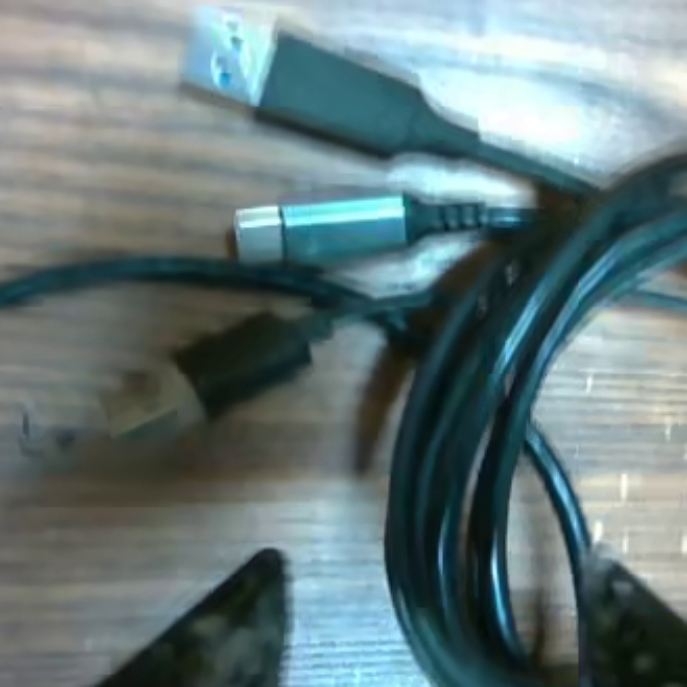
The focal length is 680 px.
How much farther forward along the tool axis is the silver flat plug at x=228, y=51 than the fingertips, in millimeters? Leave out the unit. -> 47
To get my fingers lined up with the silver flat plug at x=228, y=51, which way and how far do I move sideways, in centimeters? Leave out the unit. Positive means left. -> +3.4
